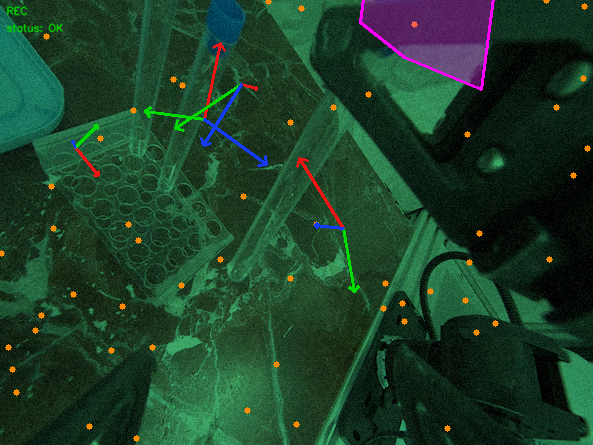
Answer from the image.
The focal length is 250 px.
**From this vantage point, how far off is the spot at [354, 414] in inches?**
roughly 10.5 inches

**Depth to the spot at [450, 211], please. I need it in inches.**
roughly 3.3 inches

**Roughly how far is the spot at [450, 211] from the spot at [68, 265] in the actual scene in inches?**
roughly 9.1 inches

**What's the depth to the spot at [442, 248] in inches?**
roughly 20.5 inches

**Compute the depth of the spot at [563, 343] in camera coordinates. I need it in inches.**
roughly 9.5 inches

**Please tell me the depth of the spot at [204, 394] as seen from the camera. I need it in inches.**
roughly 7.7 inches

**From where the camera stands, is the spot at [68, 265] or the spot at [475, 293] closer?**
the spot at [68, 265]

